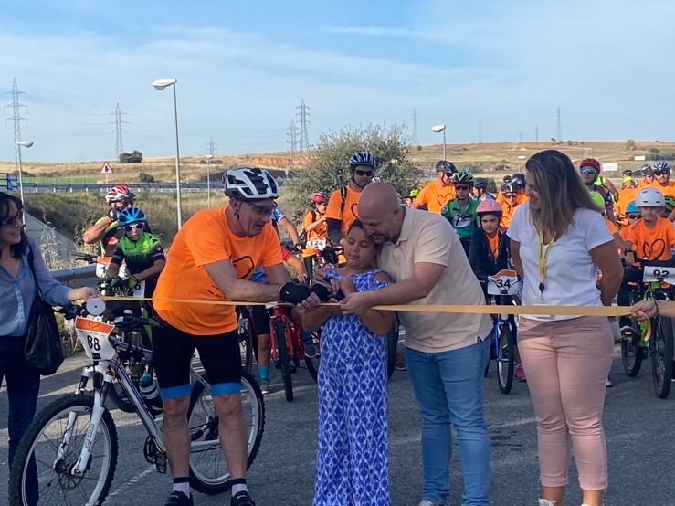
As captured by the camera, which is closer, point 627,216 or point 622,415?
point 622,415

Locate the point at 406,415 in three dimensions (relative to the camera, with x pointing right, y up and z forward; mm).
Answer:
(560, -1326, 7736)

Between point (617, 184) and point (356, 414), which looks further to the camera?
point (617, 184)

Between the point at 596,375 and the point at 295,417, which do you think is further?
the point at 295,417

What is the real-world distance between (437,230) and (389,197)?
30 cm

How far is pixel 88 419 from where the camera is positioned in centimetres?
504

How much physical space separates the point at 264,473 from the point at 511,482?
160cm

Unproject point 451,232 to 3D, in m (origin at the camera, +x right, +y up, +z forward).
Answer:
(0.59, 0.11, 4.88)

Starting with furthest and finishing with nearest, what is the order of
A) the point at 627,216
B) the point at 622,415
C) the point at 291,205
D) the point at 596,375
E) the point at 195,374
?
the point at 291,205, the point at 627,216, the point at 622,415, the point at 195,374, the point at 596,375

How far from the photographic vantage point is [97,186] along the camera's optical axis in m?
60.3

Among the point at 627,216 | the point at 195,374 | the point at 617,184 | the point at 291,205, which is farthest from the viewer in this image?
the point at 617,184

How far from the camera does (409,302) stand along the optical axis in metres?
4.82

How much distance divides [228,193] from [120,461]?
8.20 feet

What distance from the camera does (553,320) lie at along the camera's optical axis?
4.79 meters

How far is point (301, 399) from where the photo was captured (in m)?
8.49

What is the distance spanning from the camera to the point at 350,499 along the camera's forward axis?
5025mm

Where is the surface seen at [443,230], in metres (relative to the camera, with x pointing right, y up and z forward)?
(0.54, 0.11, 4.84)

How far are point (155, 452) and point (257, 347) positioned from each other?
359 centimetres

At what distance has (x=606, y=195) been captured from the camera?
14.8 meters

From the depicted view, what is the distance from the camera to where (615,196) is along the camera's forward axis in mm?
19907

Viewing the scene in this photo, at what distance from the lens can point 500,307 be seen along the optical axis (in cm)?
465

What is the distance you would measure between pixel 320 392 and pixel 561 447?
51.0 inches

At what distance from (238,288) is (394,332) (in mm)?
2954
